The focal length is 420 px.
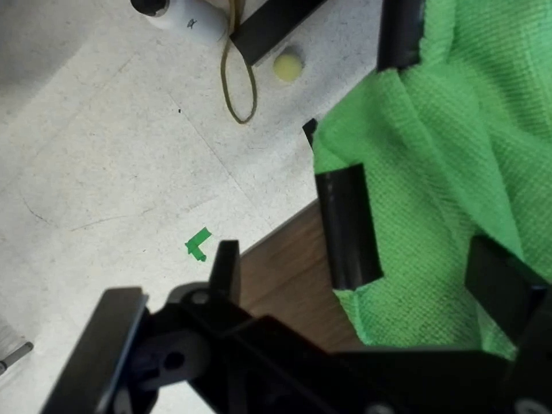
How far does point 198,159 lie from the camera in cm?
90.5

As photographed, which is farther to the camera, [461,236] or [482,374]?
[461,236]

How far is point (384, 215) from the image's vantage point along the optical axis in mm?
157

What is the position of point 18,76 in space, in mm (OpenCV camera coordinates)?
(-589, -298, 978)

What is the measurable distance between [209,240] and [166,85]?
343mm

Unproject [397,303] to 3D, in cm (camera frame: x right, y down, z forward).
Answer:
(4.7, 3.8, 16.4)

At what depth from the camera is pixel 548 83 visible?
0.417ft

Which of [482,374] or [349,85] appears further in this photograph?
[349,85]

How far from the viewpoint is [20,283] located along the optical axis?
43.69 inches

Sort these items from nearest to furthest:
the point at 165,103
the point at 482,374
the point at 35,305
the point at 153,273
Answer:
the point at 482,374 → the point at 165,103 → the point at 153,273 → the point at 35,305

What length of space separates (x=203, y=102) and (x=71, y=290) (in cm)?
59.7

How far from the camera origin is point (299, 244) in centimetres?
18.5

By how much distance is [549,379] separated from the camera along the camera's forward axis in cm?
7.5

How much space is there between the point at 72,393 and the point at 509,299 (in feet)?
0.402

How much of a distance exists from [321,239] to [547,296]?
0.291 feet

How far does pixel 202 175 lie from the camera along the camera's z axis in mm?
910

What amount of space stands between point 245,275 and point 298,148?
0.666 m

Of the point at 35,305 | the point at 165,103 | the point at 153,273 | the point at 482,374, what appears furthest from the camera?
the point at 35,305

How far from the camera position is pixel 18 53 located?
0.965m

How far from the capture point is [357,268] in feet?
0.528

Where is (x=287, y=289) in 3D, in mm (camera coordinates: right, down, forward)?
(5, 37, 190)

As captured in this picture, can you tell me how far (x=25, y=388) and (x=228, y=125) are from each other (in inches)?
37.94

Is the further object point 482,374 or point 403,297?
point 403,297
